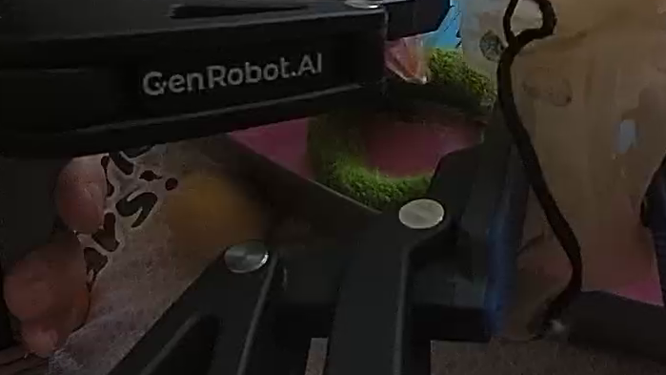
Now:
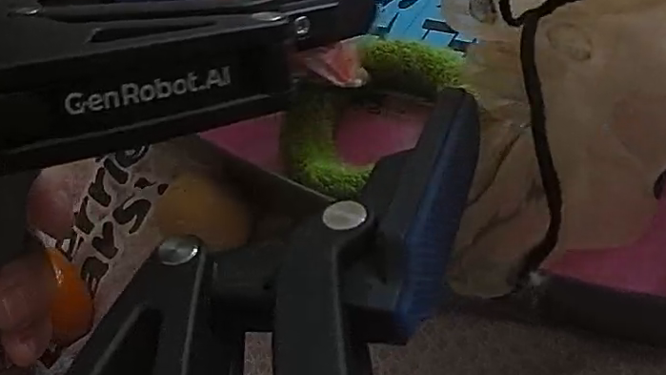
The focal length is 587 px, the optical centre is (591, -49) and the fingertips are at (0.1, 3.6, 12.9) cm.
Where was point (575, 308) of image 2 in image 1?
[612, 328]
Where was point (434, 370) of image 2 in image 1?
out of view
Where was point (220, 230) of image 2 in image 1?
[236, 230]
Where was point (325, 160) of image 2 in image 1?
[356, 166]
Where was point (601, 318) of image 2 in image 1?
[646, 339]
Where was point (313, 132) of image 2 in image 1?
[342, 137]
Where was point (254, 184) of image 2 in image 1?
[275, 186]
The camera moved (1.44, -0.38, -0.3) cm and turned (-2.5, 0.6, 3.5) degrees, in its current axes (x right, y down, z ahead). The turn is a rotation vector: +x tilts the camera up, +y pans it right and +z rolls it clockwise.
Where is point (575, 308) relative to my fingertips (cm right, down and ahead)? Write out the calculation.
Match in image 1: (612, 328)
Lens distortion: too large to triangulate
Depth by eye ≈ 11.7 cm
Right of the camera ≈ -0.3 cm
Down from the camera ≈ 8.2 cm
From the fingertips = (right, down, depth) - fingertips = (-0.3, 8.2, 11.7) - (0.1, 3.6, 12.9) = (-0.4, 4.6, -1.2) cm
Between the fingers? no
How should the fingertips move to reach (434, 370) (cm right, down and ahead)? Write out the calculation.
Match in image 1: out of view, so can't triangulate
Depth by eye ≈ 11.8 cm
Right of the camera ≈ -4.0 cm
Down from the camera ≈ 10.7 cm
From the fingertips = (right, down, depth) - fingertips = (-4.0, 10.7, 11.8) - (0.1, 3.6, 12.9) = (-4.1, 7.1, -1.1) cm
Between the fingers? no
